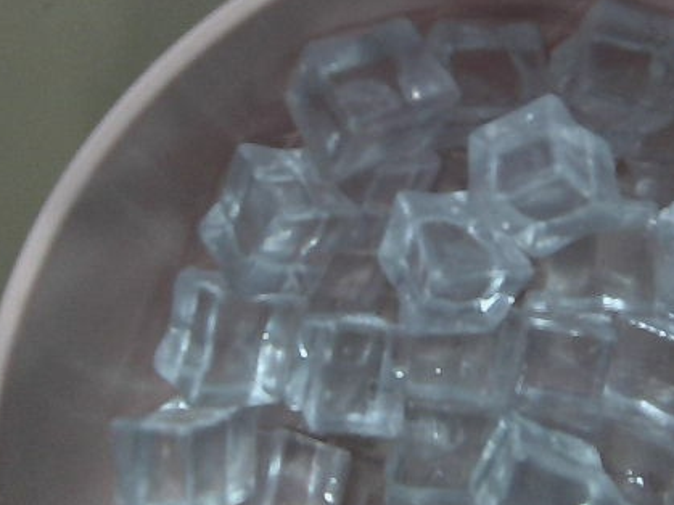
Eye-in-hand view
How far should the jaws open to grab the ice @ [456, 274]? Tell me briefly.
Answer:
The ice @ [456, 274] is approximately 3.0 cm in width.
